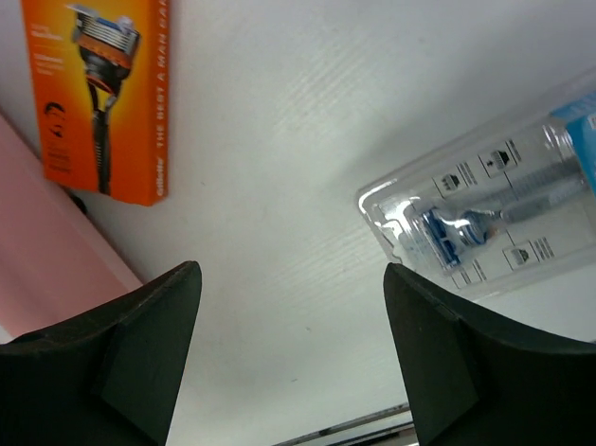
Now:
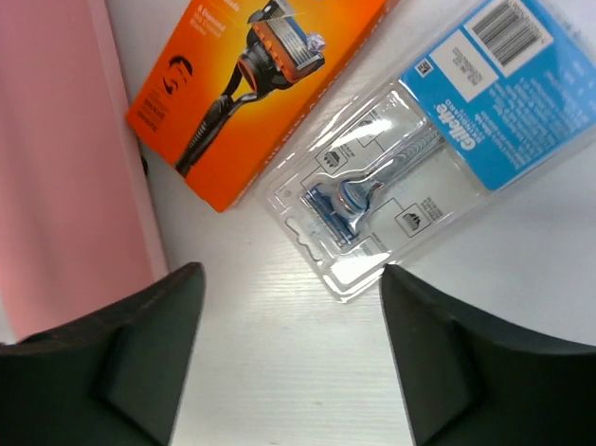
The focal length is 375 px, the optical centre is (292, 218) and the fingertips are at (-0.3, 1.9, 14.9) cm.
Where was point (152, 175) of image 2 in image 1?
[89, 208]
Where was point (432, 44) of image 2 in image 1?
out of view
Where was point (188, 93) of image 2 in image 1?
[71, 128]
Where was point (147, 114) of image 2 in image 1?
[56, 163]
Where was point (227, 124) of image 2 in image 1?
[110, 132]
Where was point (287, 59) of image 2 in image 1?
[116, 51]
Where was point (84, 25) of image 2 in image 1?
out of view
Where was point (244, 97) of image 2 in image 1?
[108, 102]
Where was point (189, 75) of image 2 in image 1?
[63, 112]
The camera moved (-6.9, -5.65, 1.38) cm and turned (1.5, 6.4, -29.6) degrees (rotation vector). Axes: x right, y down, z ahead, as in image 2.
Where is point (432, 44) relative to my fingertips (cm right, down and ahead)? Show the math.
Same point in image 1: out of view, so can't triangulate
Depth by eye ≈ 19.1 cm
Right of the camera ≈ 7.2 cm
Down from the camera ≈ -9.0 cm
Offset = (right, down, depth) - fingertips = (7.2, -9.0, 19.1) - (-0.3, 1.9, 14.9) = (7.5, -10.9, 4.2) cm
Would closing now pinch that exact spot? no
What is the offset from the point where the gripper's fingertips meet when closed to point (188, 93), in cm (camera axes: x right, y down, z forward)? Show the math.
Same point in image 1: (71, 128)
Lens distortion: small
Corrected for the turn = (71, 128) rotated by (-1.5, -6.4, 29.6) degrees = (92, 19)
Shift in x = 92 - 188 = -96 px
Pixels from centre = 92 - 292 = -200 px
Depth = (focal length * move right - pixels from centre * move ahead) / shift = (375 * (-6.9) - (-200) * 1.38) / (-96) = (-2587.5 - (-276)) / (-96) = -2311.5 / (-96) = 24.1 cm
Right of the camera = (x - centre x) * depth / focal length = (188 - 292) * 24.1 / 375 = -6.7 cm
Down from the camera = (y - centre y) * depth / focal length = (93 - 218) * 24.1 / 375 = -8.0 cm
Offset = (right, down, depth) - fingertips = (-6.7, -8.0, 24.1) - (-0.3, 1.9, 14.9) = (-6.4, -9.9, 9.2) cm
Would closing now pinch that exact spot? no
